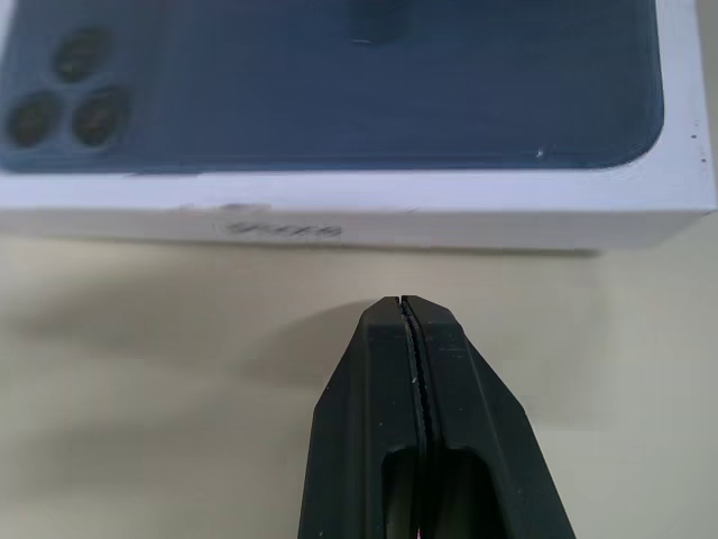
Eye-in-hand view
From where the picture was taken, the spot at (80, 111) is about 10.6 cm away.
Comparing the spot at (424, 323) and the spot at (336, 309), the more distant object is the spot at (336, 309).
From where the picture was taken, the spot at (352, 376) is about 7.0 cm away.
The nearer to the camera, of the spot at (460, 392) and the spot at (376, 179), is the spot at (460, 392).
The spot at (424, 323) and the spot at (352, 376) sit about 1.6 cm from each other.
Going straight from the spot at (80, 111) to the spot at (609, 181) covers 11.9 cm.
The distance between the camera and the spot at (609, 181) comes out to 8.1 cm.
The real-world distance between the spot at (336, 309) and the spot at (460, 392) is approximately 5.0 cm.
